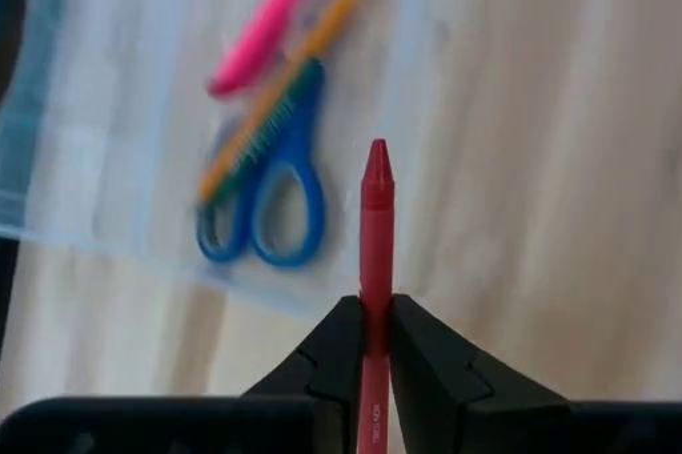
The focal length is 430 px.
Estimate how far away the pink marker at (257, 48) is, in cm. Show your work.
Actual size ≈ 1.8 cm
Edge pixels: (240, 35), (273, 59)
Apparent size = √((273 - 240)² + (59 - 35)²) = 41 px
Distance = focal length · actual size / apparent size = 430 · 1.8 / 41 = 18.9 cm
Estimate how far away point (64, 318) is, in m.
0.299
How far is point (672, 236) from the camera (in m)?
0.129
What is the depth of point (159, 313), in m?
0.248
